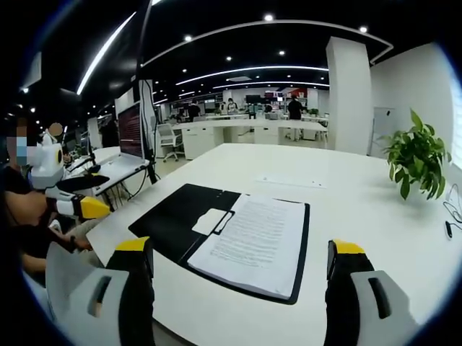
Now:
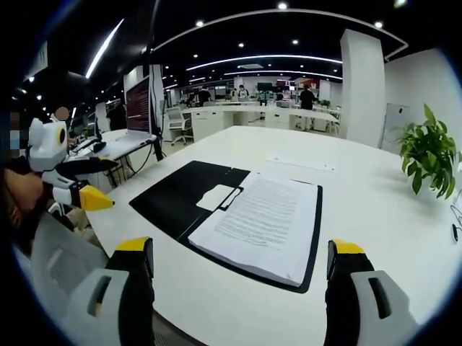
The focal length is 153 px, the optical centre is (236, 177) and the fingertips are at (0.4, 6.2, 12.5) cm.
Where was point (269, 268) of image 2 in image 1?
[260, 285]
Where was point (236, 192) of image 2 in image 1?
[228, 215]
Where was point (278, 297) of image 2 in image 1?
[270, 309]
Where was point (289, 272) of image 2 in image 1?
[278, 288]
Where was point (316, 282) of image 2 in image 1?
[303, 295]
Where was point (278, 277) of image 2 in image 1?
[268, 292]
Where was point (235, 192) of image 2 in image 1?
[227, 215]
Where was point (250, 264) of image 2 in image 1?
[244, 283]
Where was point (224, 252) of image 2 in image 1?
[220, 273]
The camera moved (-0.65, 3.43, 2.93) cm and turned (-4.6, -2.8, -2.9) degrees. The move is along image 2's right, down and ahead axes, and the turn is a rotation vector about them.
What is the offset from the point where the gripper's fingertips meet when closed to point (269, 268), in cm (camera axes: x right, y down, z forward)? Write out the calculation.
In image 1: (260, 285)
Lens distortion: too large to triangulate
Depth: about 20.1 cm
Right of the camera: about 5.0 cm
Down from the camera: about 14.1 cm
Offset = (right, down, depth) - fingertips = (5.0, 14.1, 20.1) - (0.4, 6.2, 12.5) = (4.6, 7.9, 7.6) cm
If I closed now, would that point be between the fingertips? no
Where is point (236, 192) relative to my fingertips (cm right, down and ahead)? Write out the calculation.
In image 1: (228, 215)
Lens distortion: too large to triangulate
Depth: about 39.2 cm
Right of the camera = (x - centre x) * depth / focal length = (236 - 236) * 39.2 / 153 = 0.0 cm
Down from the camera = (y - centre y) * depth / focal length = (192 - 177) * 39.2 / 153 = 3.8 cm
Offset = (right, down, depth) - fingertips = (0.0, 3.8, 39.2) - (0.4, 6.2, 12.5) = (-0.4, -2.4, 26.7) cm
If I closed now, would that point be between the fingertips? no
